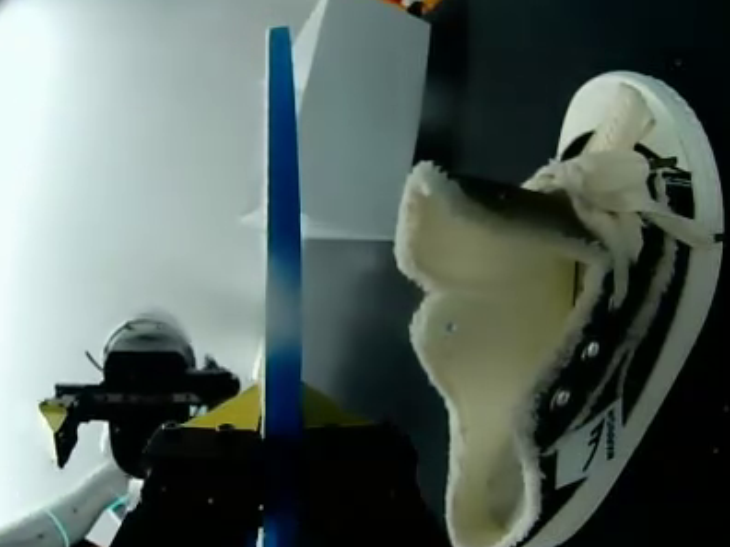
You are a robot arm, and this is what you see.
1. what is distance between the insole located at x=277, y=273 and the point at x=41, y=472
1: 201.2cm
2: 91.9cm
1
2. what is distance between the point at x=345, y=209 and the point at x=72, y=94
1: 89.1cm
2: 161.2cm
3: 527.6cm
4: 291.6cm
2
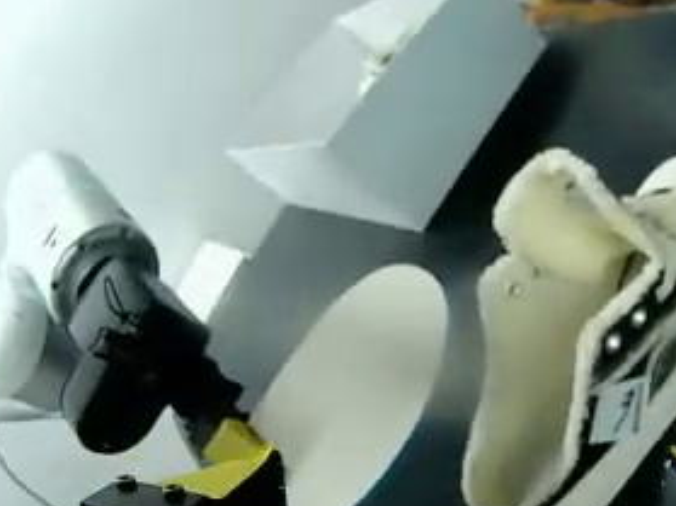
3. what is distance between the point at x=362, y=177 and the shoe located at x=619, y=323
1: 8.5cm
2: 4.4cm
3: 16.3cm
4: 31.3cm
4
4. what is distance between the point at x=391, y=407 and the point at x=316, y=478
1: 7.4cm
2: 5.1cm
2
